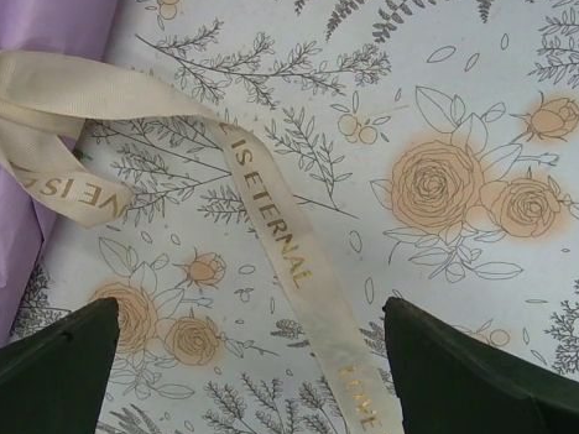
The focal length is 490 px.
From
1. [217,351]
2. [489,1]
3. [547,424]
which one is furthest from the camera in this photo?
[217,351]

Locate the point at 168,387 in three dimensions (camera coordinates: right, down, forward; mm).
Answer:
(-64, 91, 251)

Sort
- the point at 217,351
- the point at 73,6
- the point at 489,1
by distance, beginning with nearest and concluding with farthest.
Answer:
the point at 73,6 → the point at 489,1 → the point at 217,351

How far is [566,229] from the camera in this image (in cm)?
22.3

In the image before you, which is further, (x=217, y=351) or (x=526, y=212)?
(x=217, y=351)

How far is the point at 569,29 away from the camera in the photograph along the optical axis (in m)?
0.22

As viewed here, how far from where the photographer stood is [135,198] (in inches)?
9.55

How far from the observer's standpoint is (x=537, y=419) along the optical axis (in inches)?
2.75

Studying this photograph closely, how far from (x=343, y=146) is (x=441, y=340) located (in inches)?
5.35

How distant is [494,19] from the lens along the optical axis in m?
0.22

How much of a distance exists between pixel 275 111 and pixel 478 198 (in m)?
0.10

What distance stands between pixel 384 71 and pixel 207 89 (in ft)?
0.27

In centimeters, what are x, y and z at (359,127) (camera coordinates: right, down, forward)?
(3.2, -4.1, 22.8)

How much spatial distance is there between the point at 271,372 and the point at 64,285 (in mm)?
120

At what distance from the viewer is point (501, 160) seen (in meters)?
0.22

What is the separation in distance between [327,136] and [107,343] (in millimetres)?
140

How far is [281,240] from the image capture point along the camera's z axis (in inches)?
9.31

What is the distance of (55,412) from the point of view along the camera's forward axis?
0.320 feet

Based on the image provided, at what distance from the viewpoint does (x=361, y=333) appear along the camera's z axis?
237mm

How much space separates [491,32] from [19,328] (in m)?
0.28

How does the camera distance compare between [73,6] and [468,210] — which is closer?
[73,6]

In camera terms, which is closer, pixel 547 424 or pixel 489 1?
pixel 547 424

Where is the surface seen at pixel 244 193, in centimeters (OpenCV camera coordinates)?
(-2.2, -1.1, 23.3)
